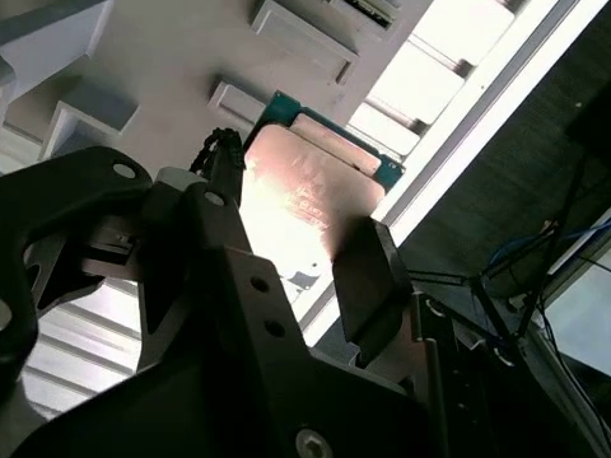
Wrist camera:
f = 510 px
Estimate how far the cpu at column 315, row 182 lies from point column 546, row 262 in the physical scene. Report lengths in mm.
Around 1138 millimetres.
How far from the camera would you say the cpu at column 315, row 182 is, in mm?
That's 147 millimetres.
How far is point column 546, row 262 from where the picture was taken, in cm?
Depth: 115.2 centimetres.
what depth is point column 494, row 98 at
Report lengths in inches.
The camera is 11.8 inches from point column 494, row 98.
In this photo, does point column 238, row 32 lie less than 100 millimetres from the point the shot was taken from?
No
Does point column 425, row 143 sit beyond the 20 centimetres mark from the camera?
Yes
